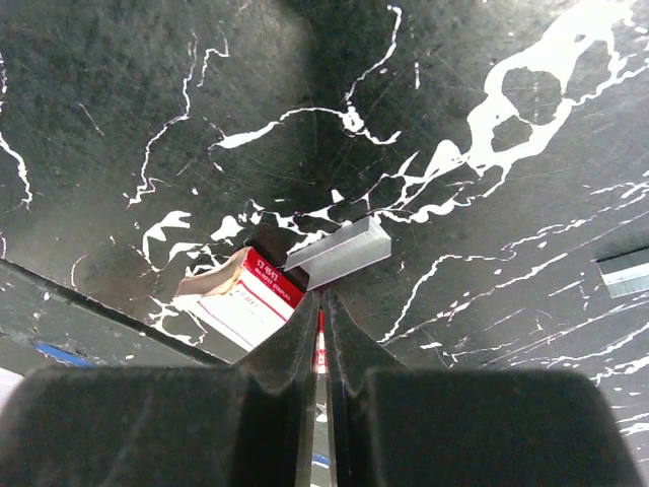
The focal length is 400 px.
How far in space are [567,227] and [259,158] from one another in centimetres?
9.4

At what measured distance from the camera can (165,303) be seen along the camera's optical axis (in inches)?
7.03

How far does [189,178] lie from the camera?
12.5cm

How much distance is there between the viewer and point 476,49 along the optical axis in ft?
0.288

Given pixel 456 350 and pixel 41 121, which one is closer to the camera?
pixel 41 121

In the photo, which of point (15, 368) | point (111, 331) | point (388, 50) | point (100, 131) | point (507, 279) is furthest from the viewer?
point (15, 368)

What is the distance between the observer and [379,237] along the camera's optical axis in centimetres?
13.1

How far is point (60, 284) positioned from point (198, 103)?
0.412 feet

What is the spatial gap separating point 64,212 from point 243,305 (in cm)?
7.4

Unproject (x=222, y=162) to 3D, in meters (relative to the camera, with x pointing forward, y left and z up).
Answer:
(0.119, 0.031, 0.025)

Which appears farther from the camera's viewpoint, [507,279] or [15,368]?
[15,368]

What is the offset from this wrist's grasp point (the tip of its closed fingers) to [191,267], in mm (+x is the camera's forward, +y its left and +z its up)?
(8, 51, 12)

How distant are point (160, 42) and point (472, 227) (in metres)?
0.100

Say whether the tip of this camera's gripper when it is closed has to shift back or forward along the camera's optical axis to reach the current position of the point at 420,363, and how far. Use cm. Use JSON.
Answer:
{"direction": "forward", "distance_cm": 3.5}

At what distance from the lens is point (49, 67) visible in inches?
4.12

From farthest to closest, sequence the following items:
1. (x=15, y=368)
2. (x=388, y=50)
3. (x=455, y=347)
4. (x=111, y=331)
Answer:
(x=15, y=368) → (x=111, y=331) → (x=455, y=347) → (x=388, y=50)

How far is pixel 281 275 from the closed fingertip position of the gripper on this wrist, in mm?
18

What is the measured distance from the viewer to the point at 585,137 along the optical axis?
0.322 ft

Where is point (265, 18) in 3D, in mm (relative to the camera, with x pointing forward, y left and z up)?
(89, 14, 52)

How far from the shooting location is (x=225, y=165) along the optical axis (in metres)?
0.120

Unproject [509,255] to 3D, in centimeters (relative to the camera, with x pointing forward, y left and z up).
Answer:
(12.9, -6.0, -0.2)

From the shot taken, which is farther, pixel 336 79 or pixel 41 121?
pixel 41 121

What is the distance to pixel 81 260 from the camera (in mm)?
164

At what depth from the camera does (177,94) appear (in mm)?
106

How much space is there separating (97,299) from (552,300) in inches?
7.55

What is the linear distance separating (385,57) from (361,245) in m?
0.060

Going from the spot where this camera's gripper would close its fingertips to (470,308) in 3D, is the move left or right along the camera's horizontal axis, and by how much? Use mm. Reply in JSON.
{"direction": "right", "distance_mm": 57}
